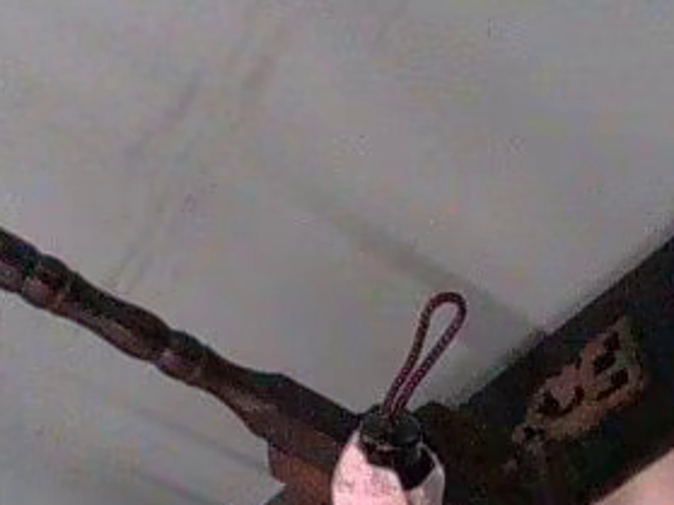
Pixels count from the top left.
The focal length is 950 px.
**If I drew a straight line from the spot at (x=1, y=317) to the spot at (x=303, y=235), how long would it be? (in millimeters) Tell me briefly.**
~143 mm

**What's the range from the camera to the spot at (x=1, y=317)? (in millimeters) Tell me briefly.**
I'd say 417 mm.

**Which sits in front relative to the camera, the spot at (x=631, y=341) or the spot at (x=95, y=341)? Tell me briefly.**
Should be the spot at (x=631, y=341).

